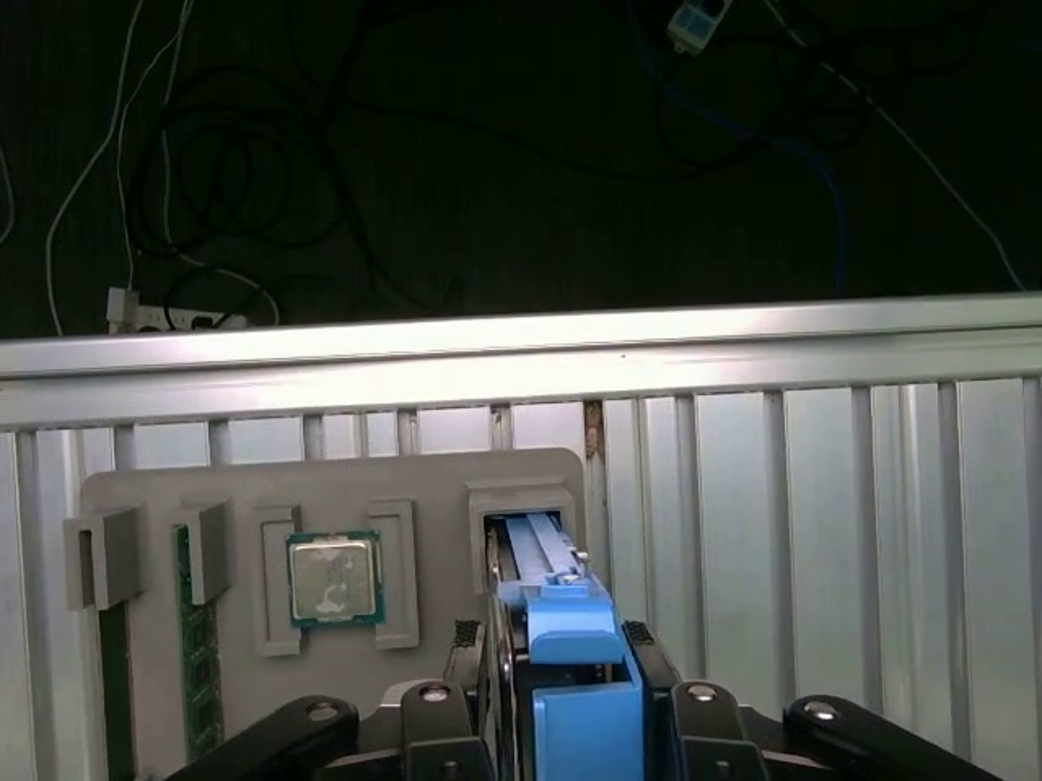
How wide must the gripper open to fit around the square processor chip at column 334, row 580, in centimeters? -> around 4 cm
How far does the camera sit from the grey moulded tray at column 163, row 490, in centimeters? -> around 26 cm
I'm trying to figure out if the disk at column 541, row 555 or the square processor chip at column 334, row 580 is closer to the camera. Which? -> the disk
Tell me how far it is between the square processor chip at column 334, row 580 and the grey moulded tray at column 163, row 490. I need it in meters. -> around 0.08 m
